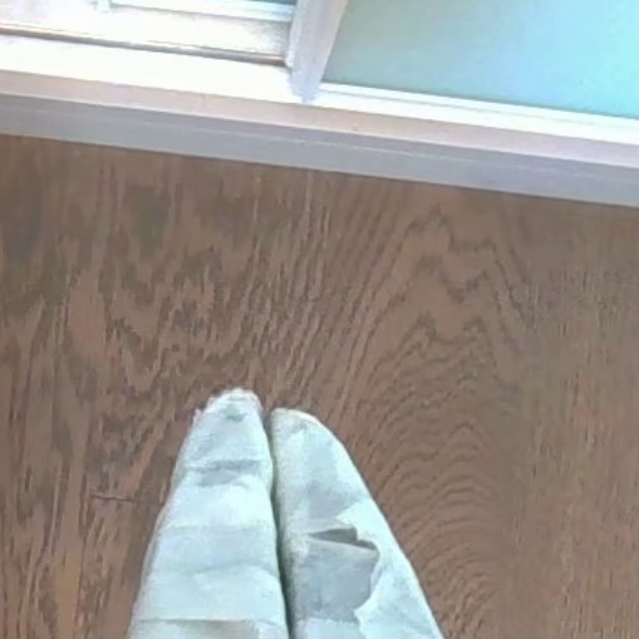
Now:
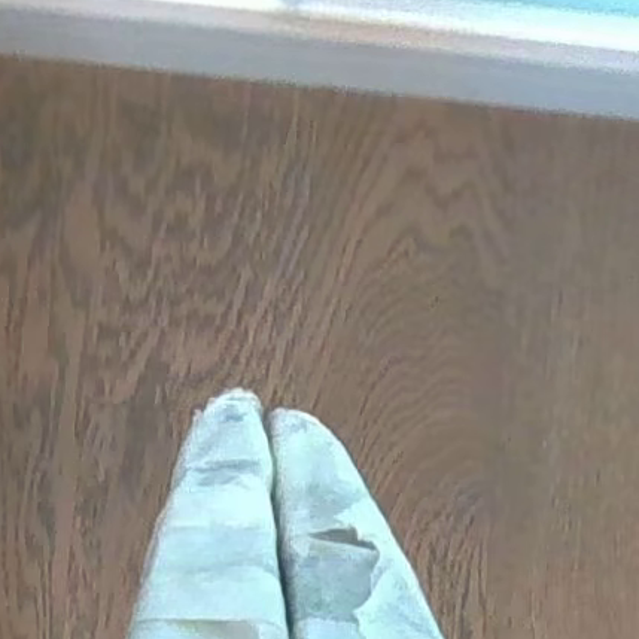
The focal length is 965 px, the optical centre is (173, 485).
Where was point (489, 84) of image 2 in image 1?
[507, 175]
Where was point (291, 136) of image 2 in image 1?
[302, 224]
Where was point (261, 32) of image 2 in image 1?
[274, 122]
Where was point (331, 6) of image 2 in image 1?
[347, 102]
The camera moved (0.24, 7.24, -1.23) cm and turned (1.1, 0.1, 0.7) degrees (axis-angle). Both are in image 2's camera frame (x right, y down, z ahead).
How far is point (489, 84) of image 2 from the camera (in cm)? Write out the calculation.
Match in image 1: (507, 175)
Lens distortion: small
Without the rotation = (507, 175) rotated by (-1.1, -0.1, -0.7) degrees = (499, 191)
Shift in y = 191 - 84 = 107 px
Pixels from centre = 191 - 485 = -294 px
Depth = (focal length · move down - pixels from centre · move ahead) / shift = (965 · 7.24 - (-294) · (-1.23)) / 107 = (6986.6 - 361.62) / 107 = 6624.98 / 107 = 61.9 cm
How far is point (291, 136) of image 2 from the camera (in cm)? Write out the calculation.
Match in image 1: (302, 224)
Lens distortion: small
Without the rotation = (302, 224) rotated by (-1.1, -0.1, -0.7) degrees = (297, 242)
Shift in y = 242 - 136 = 106 px
Pixels from centre = 242 - 485 = -243 px
Depth = (focal length · move down - pixels from centre · move ahead) / shift = (965 · 7.24 - (-243) · (-1.23)) / 106 = (6986.6 - 298.89) / 106 = 6687.71 / 106 = 63.1 cm
